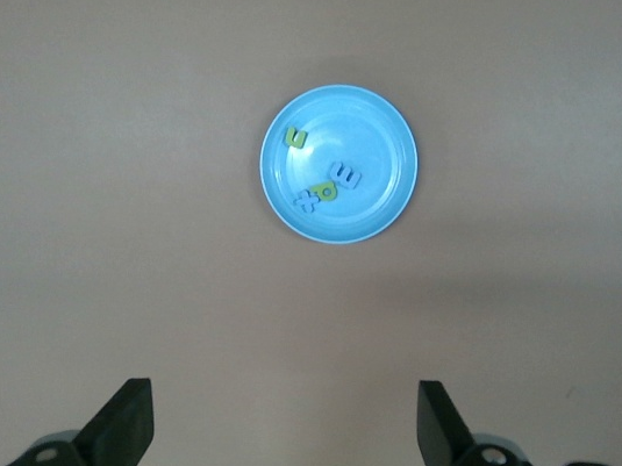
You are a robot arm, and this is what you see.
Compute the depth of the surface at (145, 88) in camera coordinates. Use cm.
That's 59.2 centimetres.

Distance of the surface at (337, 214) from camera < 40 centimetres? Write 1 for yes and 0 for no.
0

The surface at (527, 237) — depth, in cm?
Depth: 60.2 centimetres.

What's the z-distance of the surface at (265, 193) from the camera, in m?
Maybe 0.580 metres.

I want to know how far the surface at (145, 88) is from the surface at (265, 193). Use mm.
My estimate is 212 millimetres.

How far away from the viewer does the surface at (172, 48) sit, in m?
Its depth is about 0.584 metres.

